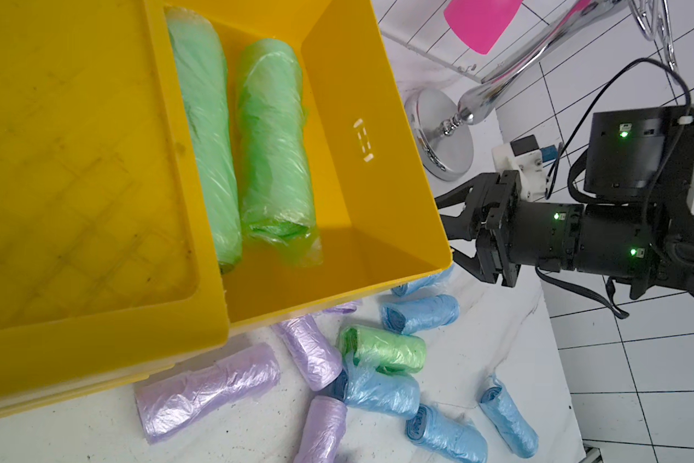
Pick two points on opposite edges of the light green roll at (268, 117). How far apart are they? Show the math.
Physical span ~ 11.0 cm
Endpoints: (261, 39), (281, 248)
Apparent span = sqrt((281 - 261)**2 + (248 - 39)**2) = 210 px
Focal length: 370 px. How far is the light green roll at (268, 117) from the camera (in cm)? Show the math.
Distance from the camera = focal length * physical span / apparent span = 370 * 11.0 / 210 = 19.4 cm
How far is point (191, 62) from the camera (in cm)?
16.2
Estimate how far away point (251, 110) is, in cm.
19.4
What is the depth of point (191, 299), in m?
0.108
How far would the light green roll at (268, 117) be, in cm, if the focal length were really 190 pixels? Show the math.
Distance from the camera = focal length * physical span / apparent span = 190 * 11.0 / 210 = 10.0 cm
